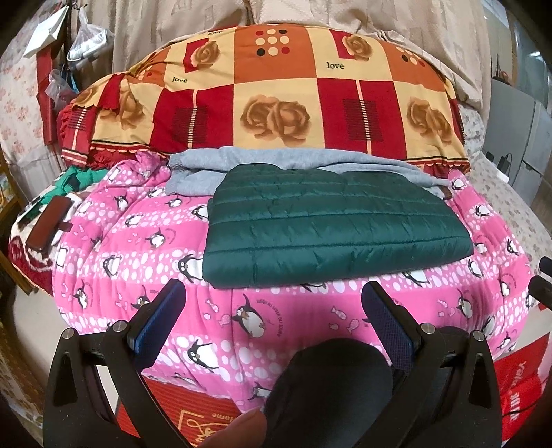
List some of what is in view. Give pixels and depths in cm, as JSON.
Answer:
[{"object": "pink penguin blanket", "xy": [155, 241], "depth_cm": 35.5}, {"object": "dark green quilted jacket", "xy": [331, 224], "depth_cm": 26.2}, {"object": "folded grey garment", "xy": [207, 165], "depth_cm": 52.9}]

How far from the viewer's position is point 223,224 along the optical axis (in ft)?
0.92

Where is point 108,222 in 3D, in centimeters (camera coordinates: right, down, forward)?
(-39.8, -0.9, 40.3)

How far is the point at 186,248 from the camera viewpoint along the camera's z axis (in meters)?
0.33

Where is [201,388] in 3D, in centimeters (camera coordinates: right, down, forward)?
(-11.7, 26.4, 25.7)

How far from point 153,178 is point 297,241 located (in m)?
0.51

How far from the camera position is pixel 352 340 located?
213mm

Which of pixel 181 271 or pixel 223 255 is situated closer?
pixel 223 255

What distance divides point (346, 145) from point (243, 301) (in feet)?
1.68

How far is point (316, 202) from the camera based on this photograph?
290mm

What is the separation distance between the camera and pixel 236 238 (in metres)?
0.26

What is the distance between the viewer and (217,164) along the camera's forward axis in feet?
1.74

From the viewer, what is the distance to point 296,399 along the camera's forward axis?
0.516 feet

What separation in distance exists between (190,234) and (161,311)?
0.973 feet

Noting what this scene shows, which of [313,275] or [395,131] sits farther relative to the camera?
[395,131]

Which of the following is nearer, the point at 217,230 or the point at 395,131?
the point at 217,230

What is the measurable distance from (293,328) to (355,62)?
0.75 metres

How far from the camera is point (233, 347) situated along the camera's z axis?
24.2 centimetres
